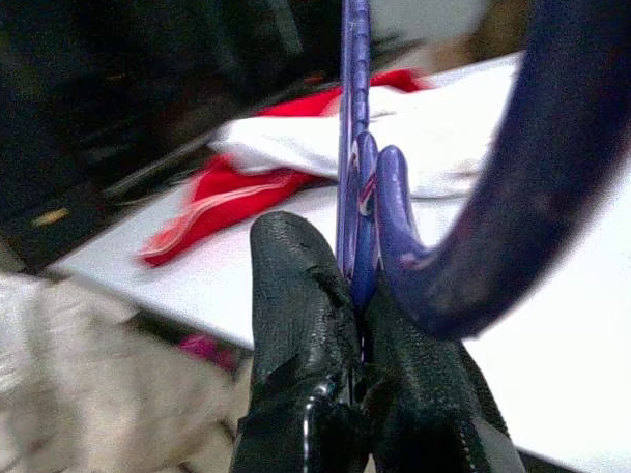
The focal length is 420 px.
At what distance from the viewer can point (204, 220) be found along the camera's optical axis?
1.609 feet

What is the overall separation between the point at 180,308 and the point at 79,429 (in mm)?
375

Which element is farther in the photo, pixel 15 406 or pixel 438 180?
pixel 15 406

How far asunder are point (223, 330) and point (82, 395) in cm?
40.0

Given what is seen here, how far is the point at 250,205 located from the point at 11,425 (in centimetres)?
43.5

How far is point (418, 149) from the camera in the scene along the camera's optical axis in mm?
410

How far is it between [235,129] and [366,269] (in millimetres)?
442

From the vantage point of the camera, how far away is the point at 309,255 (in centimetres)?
7.6

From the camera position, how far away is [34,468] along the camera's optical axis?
1.970 ft

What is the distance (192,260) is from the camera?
504 mm

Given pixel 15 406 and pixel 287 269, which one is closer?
pixel 287 269

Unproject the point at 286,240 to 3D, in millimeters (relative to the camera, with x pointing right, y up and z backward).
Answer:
(-5, -1, -80)

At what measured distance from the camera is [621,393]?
176mm

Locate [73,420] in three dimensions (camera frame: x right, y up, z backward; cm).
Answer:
(-35.0, -26.7, -62.0)

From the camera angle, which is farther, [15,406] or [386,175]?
[15,406]

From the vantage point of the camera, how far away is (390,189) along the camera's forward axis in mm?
78

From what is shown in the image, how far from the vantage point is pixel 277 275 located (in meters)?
0.074
